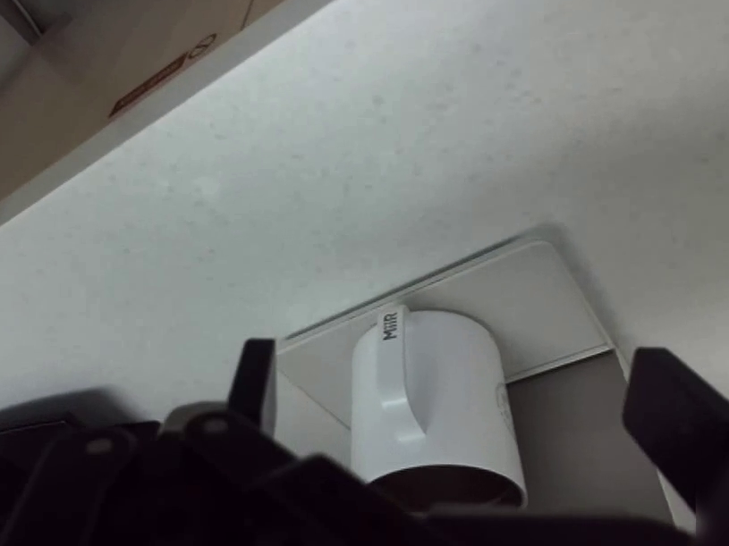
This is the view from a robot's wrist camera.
sensor-to-spot at pixel column 319, row 163 distance	32.4 centimeters
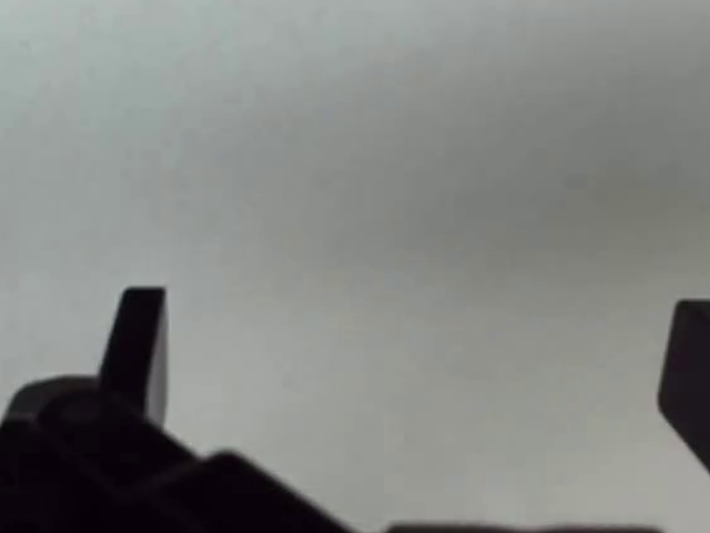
sensor-to-spot at pixel column 179, row 277 distance	47.9 centimeters
